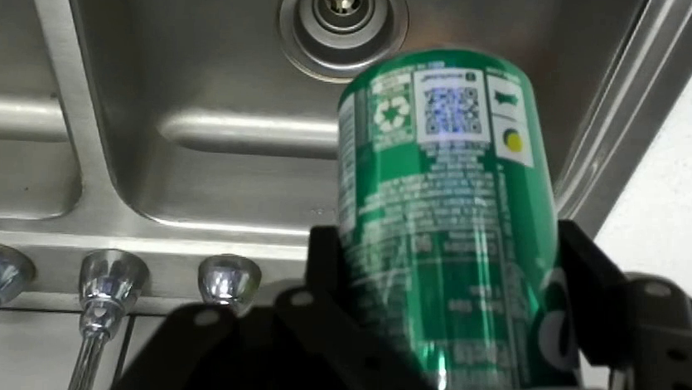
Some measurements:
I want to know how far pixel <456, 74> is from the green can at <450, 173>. 1.1 inches.
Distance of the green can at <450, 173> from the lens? 5.5 inches.
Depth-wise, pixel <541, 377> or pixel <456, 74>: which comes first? Pixel <541, 377>.
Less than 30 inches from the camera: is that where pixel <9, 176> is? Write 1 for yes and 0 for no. 1
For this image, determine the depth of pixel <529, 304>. 5.2 inches.
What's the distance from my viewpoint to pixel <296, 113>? 22.9 inches.
